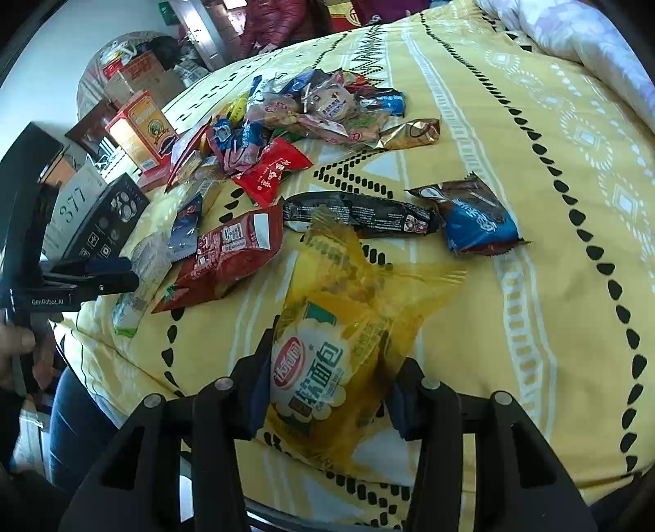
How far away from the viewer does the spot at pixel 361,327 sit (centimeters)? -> 9 centimeters
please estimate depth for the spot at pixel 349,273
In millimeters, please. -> 100 millimeters
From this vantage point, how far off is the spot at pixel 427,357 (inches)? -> 4 inches
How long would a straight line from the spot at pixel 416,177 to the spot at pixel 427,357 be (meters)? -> 0.14 meters
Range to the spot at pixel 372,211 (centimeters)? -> 16 centimeters
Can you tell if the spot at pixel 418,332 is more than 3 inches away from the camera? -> yes
